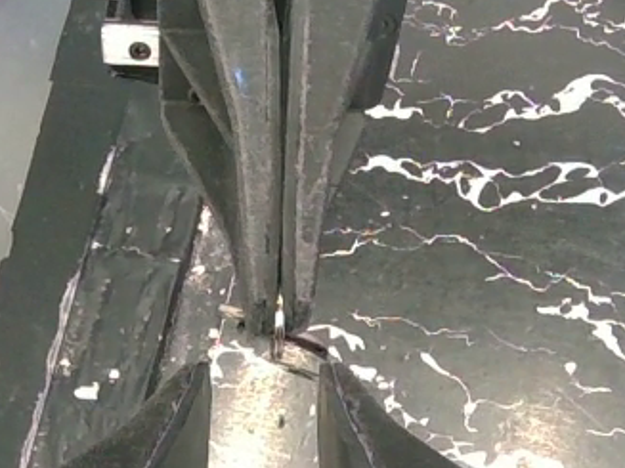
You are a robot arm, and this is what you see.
nearest pick (point (245, 27), point (438, 75)) = point (245, 27)
distance from camera to point (388, 335) (inches) = 16.8
point (601, 224) z-depth (inches) = 16.8
point (583, 446) / point (601, 224) distance (inches) = 4.8
point (583, 446) distance to camera (inches) = 15.6
